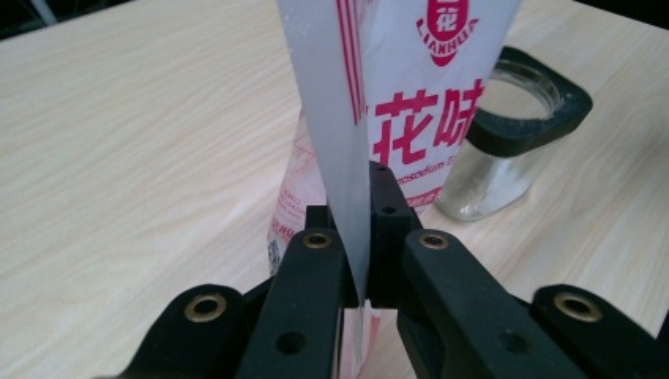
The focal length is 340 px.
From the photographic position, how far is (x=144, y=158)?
26.7 cm

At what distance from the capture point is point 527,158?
0.608ft

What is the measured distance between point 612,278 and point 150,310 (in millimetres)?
277

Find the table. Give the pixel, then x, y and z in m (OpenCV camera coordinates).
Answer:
[119,142], at (-0.176, -0.038, 0.278)

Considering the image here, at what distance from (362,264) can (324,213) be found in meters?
0.020

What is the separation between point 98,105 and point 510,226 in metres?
0.356

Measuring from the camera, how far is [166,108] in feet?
1.001

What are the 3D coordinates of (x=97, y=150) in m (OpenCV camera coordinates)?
(-0.190, -0.031, 0.272)

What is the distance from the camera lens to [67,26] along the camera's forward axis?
397 millimetres

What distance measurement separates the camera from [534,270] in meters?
0.211

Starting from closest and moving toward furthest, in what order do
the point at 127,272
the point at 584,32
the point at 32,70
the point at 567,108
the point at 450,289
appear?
1. the point at 450,289
2. the point at 567,108
3. the point at 127,272
4. the point at 32,70
5. the point at 584,32

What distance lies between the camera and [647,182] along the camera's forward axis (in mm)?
257

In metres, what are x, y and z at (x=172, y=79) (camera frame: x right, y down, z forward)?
(-0.157, -0.107, 0.332)

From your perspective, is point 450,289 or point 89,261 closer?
point 450,289

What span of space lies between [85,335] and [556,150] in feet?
1.137

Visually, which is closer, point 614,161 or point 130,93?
point 614,161

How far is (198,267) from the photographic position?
0.211 m

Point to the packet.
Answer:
(411, 119)

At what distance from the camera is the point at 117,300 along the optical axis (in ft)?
0.648

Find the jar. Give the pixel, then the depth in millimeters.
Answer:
[507,142], 167 millimeters
